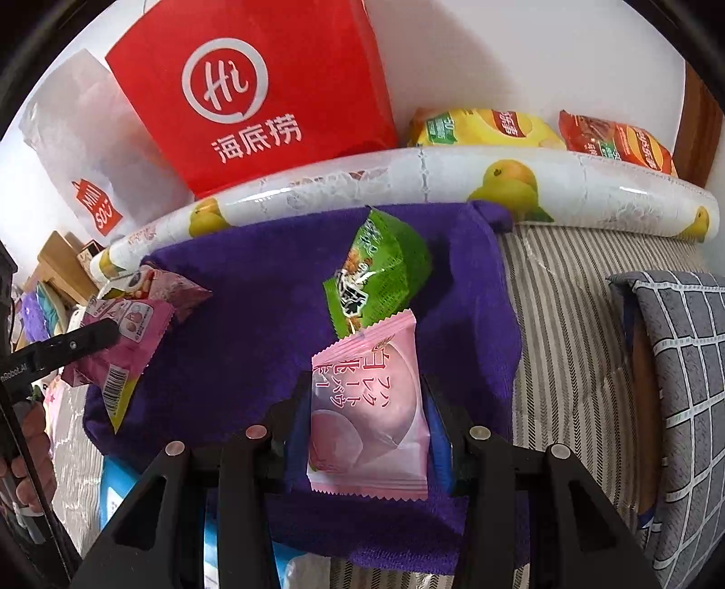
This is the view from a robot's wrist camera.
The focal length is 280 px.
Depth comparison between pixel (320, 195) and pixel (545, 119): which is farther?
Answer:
Pixel (545, 119).
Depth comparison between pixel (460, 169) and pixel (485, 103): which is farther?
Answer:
Pixel (485, 103).
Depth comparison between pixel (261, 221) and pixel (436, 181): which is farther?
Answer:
Pixel (261, 221).
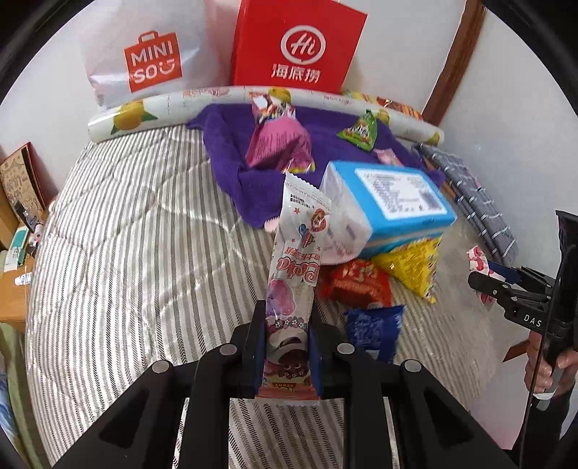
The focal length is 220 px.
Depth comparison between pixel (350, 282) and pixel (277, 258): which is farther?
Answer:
Pixel (350, 282).
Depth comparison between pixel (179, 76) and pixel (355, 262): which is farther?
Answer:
Pixel (179, 76).
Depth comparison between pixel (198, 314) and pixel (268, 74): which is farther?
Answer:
Pixel (268, 74).
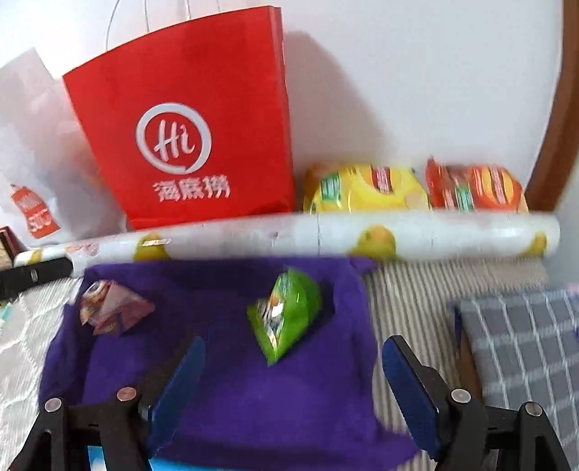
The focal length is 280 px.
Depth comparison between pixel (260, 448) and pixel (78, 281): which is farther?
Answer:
Pixel (78, 281).
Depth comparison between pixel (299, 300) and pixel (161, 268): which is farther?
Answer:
Pixel (161, 268).
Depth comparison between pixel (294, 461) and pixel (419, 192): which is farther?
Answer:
Pixel (419, 192).
